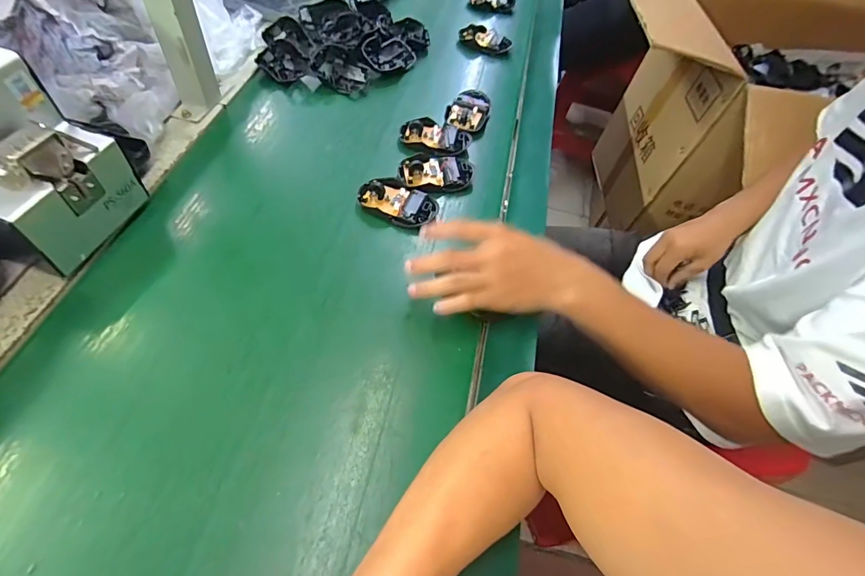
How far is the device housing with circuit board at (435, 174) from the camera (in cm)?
52.4
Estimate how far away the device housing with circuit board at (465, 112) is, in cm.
60.8
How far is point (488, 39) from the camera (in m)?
0.71
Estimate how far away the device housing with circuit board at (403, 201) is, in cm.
49.0
